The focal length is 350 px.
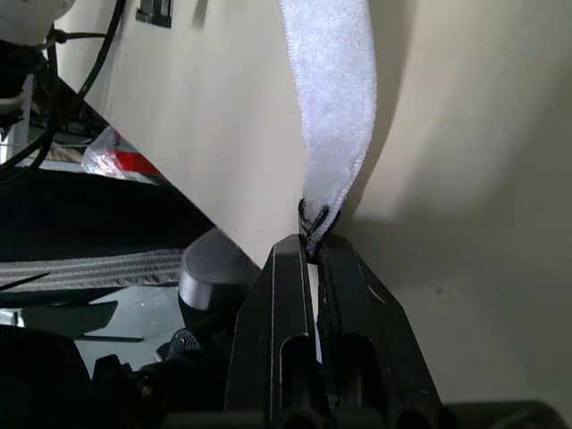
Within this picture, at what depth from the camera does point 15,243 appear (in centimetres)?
56.9

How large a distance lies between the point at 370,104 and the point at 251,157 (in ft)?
0.17

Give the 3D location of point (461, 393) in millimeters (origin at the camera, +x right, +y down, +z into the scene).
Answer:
(40, 41, 79)

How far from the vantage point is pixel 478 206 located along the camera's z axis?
0.248 ft

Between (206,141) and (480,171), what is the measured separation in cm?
10.8

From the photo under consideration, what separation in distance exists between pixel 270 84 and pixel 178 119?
0.08 meters

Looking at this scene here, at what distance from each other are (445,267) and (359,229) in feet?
0.08

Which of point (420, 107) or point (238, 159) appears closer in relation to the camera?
point (420, 107)

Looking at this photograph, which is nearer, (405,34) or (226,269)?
(405,34)

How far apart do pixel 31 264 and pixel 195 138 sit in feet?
1.97

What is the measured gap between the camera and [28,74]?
0.23 m

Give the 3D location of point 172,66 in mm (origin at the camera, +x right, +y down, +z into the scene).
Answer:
(-58, -75, 174)

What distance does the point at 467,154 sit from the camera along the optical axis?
0.08 meters

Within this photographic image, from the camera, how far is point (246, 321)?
0.07m

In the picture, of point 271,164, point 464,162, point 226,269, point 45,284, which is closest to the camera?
point 464,162

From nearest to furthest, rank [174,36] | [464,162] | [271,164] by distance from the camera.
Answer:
[464,162] < [271,164] < [174,36]

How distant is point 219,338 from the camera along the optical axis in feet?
0.89

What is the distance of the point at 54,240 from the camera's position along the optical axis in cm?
61.0

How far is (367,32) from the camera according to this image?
3.36 inches

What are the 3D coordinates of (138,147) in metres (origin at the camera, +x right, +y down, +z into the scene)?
(-0.089, -0.041, 0.209)

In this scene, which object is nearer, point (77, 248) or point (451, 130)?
point (451, 130)

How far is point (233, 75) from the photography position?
5.23 inches

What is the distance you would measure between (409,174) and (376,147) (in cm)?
1.1
